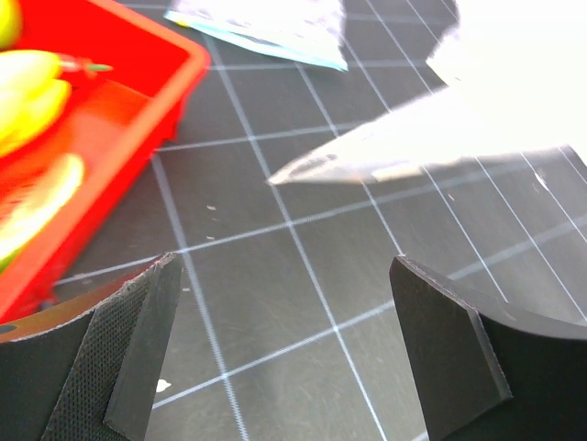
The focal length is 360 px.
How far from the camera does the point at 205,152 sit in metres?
0.37

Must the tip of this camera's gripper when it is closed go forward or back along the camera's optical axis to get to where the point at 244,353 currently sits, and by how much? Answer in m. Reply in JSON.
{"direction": "forward", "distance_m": 0.137}

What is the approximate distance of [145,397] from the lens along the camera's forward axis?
11.3 centimetres

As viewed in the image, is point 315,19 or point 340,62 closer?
point 340,62

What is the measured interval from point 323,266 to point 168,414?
0.18 metres

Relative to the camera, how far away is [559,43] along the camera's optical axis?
0.62m

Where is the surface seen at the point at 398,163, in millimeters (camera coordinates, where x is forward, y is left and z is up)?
(451, -131, 73)

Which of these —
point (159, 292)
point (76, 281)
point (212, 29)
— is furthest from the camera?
point (212, 29)

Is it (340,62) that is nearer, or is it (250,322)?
(250,322)

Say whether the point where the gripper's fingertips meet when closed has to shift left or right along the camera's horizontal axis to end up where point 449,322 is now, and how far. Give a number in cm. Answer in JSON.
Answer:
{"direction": "right", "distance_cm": 4.5}

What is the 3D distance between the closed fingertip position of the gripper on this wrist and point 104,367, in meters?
0.08

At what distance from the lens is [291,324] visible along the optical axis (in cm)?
31.0

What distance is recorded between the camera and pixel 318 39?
48.7 centimetres

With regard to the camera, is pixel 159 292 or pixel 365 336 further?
pixel 365 336

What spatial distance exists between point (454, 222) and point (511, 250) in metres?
0.08

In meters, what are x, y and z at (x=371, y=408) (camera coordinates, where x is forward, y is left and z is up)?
(0.299, -0.065, -0.155)

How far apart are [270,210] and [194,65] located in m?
0.15

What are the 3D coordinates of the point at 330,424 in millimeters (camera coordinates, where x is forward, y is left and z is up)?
(283, -29, -159)

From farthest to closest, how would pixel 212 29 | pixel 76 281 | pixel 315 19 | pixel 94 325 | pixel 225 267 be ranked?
pixel 315 19
pixel 212 29
pixel 225 267
pixel 76 281
pixel 94 325

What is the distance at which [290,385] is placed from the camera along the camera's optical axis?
287 mm

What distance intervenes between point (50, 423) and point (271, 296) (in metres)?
0.25

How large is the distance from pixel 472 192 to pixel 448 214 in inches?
2.61

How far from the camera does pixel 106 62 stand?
1.141 ft

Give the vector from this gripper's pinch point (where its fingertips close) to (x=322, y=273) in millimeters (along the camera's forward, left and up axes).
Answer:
(195, -30, -30)

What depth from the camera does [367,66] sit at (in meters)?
0.53

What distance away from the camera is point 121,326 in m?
0.10

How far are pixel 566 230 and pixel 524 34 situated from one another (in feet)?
1.15
